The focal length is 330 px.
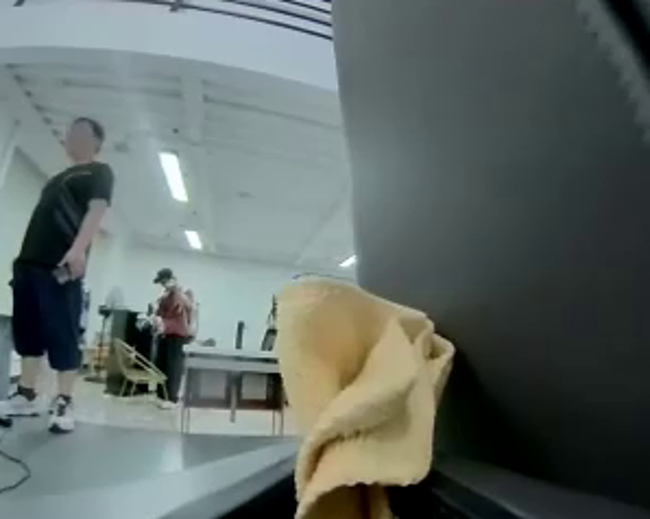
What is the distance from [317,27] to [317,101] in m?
0.88

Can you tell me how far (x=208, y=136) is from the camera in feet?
11.01

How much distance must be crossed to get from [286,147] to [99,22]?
6.807ft

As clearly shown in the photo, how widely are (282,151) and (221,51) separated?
4.915ft

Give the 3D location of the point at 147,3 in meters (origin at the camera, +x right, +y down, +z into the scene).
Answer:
(-1.523, -2.154, 2.254)

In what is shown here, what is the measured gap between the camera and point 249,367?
70.74 inches

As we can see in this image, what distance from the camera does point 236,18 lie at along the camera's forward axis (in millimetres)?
2459

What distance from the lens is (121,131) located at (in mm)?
3294

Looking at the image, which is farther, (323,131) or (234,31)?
(323,131)

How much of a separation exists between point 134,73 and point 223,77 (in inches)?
37.47

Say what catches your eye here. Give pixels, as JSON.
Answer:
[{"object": "yellow cloth", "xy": [358, 441]}]

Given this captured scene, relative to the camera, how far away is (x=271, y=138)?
10.944 ft

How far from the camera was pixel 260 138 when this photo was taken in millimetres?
3356

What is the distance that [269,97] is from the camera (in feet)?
9.00

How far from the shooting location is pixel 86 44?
1.87m

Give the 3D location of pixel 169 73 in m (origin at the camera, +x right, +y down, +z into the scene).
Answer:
(-1.169, -1.384, 2.195)
